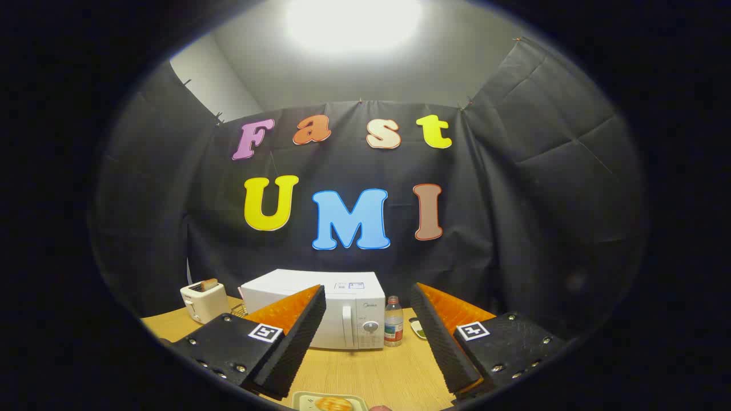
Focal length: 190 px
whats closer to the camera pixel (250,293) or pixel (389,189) pixel (250,293)
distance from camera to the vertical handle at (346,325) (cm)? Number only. 37.0
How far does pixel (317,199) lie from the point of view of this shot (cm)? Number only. 81.9
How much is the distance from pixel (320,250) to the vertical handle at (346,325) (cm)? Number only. 46.3
